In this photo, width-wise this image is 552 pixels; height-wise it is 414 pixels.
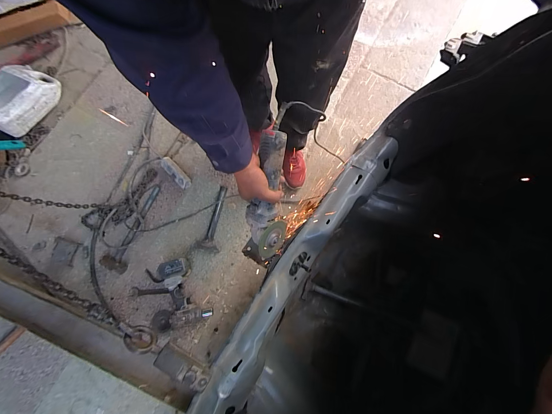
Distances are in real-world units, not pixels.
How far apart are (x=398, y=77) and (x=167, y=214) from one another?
1.331 metres

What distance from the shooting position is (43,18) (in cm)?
144.7

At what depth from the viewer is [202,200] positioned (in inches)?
47.64

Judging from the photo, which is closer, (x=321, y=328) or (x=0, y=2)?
(x=321, y=328)

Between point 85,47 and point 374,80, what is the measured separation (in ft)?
5.149

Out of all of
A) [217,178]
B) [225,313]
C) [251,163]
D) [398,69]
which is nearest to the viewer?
[251,163]

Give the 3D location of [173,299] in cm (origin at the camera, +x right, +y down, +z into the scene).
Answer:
(-41.6, 37.6, 108.1)

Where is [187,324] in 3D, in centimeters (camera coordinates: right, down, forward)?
(-35.0, 46.4, 104.6)

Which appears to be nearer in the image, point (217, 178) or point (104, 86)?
point (217, 178)

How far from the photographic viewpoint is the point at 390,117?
2.341 feet

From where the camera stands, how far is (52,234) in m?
1.198

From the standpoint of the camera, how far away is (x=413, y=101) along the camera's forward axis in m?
0.666

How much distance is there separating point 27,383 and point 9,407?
92mm

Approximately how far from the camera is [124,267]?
1.144 meters

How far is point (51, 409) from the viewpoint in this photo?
3.411ft

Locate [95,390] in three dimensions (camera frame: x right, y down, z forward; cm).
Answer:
(-71.0, 72.2, 104.4)

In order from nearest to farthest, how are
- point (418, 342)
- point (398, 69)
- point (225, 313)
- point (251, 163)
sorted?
point (251, 163) < point (418, 342) < point (225, 313) < point (398, 69)

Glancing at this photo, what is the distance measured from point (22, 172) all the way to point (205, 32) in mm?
1430

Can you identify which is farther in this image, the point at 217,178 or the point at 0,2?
the point at 0,2

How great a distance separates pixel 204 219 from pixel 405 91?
45.84 inches

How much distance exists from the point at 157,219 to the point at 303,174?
68.9 centimetres

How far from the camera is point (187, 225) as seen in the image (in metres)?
1.189

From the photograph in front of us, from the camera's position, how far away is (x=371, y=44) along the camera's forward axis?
1397 mm
